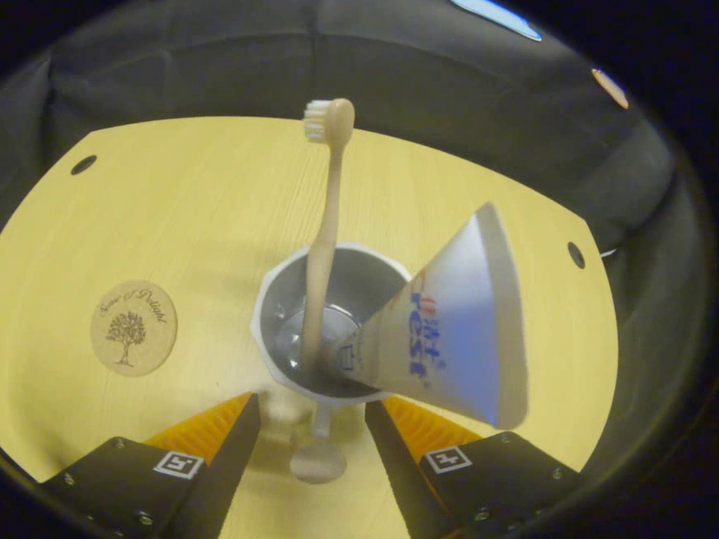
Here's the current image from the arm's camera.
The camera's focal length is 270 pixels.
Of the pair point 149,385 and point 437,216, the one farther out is point 437,216.
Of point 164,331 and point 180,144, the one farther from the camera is point 180,144.
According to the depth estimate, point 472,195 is 33.0cm from the camera.
